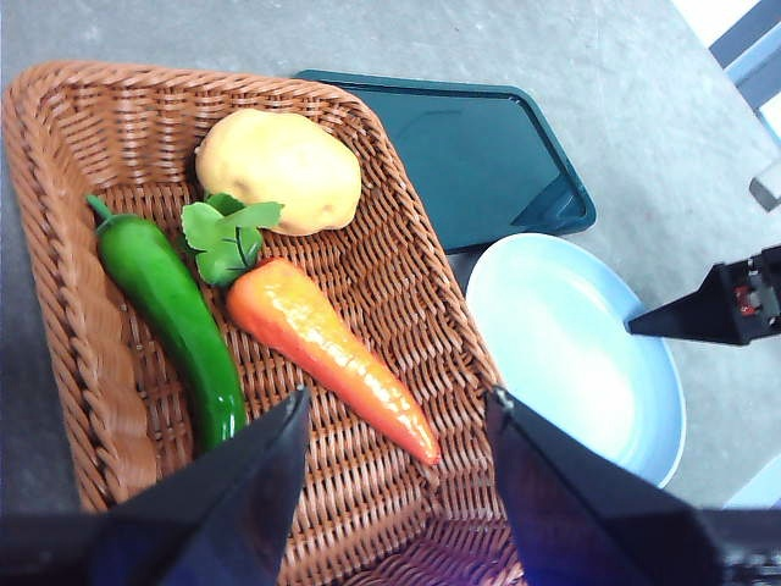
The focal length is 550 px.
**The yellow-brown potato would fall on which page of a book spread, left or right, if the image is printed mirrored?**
right

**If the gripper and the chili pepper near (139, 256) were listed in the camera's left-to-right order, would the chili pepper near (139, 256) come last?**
no

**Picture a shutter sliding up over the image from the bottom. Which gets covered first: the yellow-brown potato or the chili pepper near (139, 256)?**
the chili pepper

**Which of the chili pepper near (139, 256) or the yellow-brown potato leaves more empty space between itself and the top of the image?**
the chili pepper

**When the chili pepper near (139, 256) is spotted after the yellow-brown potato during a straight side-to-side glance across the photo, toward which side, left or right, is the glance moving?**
left

